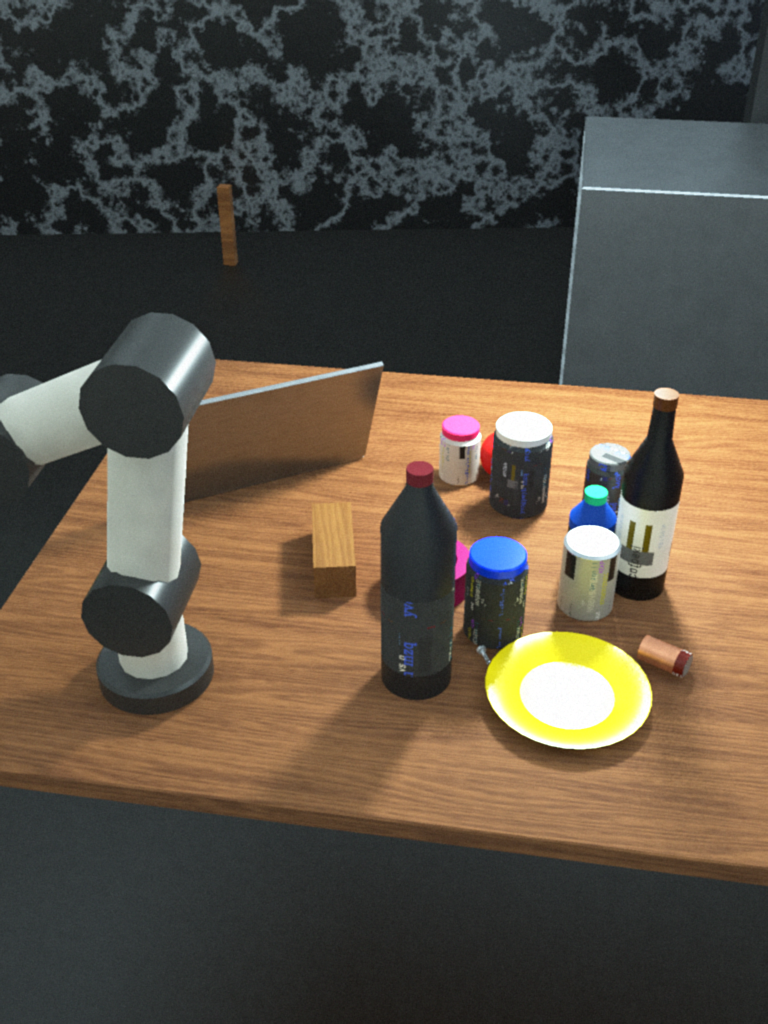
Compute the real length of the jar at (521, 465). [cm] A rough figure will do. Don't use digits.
sixteen centimetres
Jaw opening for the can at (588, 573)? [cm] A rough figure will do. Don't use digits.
seven centimetres
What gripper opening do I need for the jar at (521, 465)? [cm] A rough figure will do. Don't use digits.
nine centimetres
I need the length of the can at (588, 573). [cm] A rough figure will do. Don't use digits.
thirteen centimetres
